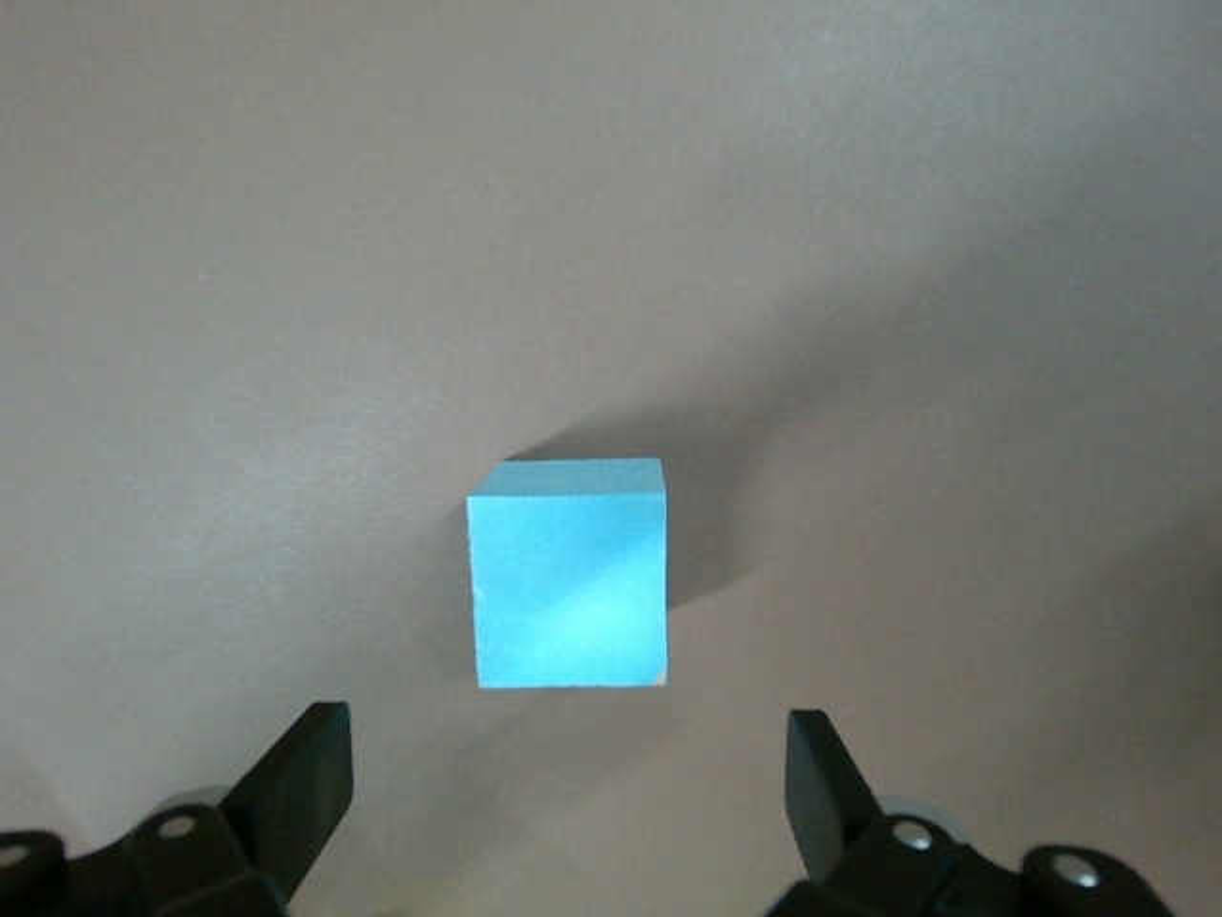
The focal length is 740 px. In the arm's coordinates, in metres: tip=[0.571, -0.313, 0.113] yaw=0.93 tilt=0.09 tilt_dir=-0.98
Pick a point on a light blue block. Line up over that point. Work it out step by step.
Light blue block: at (566, 535)
Spot straight below the gripper: (589, 634)
Error right in the picture ~ -0.006 m
Error up in the picture ~ 0.032 m
Picture right, in the arm's axes = (cos(yaw), sin(yaw)) = (cos(0.93), sin(0.93)) = (0.598, 0.802)
Picture up, in the arm's axes = (-sin(yaw), cos(yaw)) = (-0.802, 0.598)
Move = error right * picture right + error up * picture up = -0.006 * (0.598, 0.802) + 0.032 * (-0.802, 0.598) = (-0.029, 0.014) m
New position = tip + move = (0.571, -0.313) + (-0.029, 0.014) = (0.542, -0.299) m
Length of the move = sqrt((-0.029)**2 + 0.014**2) = 0.032 m
Lined up already (within 0.02 m)? 0.032 >= 0.02, so no
